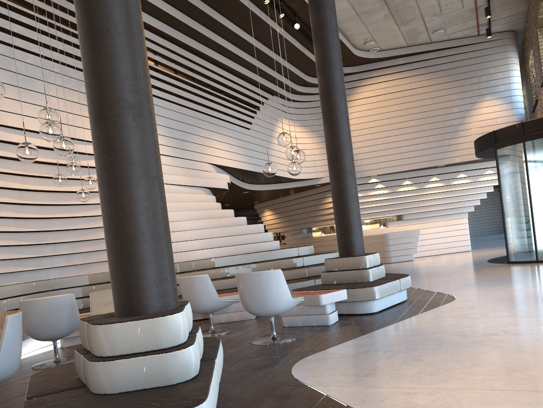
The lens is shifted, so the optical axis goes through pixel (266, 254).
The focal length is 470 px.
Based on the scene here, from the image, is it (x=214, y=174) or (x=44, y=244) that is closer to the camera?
(x=44, y=244)

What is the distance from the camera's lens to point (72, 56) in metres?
6.95

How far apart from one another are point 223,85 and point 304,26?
7.95 feet

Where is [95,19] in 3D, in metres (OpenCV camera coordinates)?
(-0.94, -1.29, 2.57)

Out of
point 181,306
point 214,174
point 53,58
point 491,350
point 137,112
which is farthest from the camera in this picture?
point 214,174

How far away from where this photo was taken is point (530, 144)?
9.09 m

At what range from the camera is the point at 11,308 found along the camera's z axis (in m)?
6.46

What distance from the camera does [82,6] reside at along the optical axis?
8.51 feet

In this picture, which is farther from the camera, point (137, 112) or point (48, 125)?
point (48, 125)

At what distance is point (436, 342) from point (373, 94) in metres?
11.6

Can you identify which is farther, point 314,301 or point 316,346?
point 314,301

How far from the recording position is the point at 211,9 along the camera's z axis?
918 centimetres

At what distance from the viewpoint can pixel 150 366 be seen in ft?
7.84

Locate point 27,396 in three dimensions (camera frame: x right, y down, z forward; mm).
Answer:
(-1324, 784, 2598)

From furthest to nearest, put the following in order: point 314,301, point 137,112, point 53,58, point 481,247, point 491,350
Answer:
point 481,247 → point 53,58 → point 314,301 → point 491,350 → point 137,112

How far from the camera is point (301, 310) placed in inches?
221

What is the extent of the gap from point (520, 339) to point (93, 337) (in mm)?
3252

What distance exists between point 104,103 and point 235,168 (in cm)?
850

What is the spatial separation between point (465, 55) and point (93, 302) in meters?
12.9

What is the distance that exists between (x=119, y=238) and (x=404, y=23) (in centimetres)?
1171

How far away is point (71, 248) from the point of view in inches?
285

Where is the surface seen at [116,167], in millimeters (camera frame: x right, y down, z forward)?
(-828, -484, 2586)

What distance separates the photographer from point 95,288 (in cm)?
742
